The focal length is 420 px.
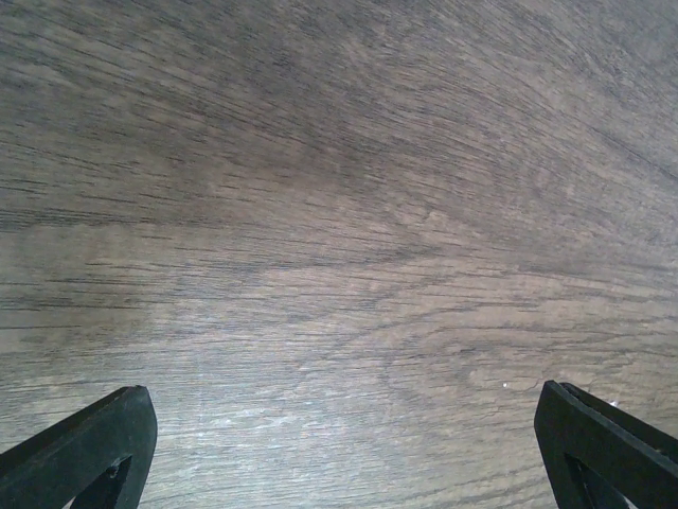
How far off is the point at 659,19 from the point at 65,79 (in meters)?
0.24

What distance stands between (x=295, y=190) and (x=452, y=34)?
80mm

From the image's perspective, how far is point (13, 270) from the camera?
102 millimetres

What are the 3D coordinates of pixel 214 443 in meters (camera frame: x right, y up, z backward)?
(-0.042, -0.060, -0.134)

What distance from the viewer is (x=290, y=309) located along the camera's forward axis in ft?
0.45

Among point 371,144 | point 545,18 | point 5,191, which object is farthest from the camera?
point 545,18

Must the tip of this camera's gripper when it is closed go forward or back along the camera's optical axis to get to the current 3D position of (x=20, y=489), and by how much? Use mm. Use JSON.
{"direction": "back", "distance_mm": 37}

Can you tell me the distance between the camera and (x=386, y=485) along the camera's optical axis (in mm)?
170

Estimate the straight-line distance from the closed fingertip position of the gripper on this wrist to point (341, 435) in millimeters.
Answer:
68

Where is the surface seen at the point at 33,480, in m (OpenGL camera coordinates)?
(-0.045, -0.033, -0.060)

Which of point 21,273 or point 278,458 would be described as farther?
point 278,458

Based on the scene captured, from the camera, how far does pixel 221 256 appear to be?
0.406ft

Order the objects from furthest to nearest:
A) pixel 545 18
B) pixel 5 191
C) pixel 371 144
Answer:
1. pixel 545 18
2. pixel 371 144
3. pixel 5 191

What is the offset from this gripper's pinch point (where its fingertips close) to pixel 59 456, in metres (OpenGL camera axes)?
(-0.046, 0.003, 0.030)

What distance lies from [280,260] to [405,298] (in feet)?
0.17

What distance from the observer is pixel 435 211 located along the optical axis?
0.509 ft

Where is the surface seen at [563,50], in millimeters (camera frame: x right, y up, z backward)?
(90, 85, -169)

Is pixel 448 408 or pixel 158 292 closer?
pixel 158 292

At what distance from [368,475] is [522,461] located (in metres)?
0.09

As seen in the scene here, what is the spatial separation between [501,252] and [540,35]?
87 millimetres

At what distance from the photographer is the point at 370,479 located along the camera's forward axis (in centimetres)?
16.6

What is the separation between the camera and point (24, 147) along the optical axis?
9.8 cm

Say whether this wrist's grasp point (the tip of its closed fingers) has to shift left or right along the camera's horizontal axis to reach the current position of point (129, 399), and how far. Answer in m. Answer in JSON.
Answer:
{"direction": "left", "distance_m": 0.045}

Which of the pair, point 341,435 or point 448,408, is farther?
point 448,408

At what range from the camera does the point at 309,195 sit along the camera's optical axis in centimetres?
13.2

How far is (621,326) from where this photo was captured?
0.736 feet

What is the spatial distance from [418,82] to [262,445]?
0.446 ft
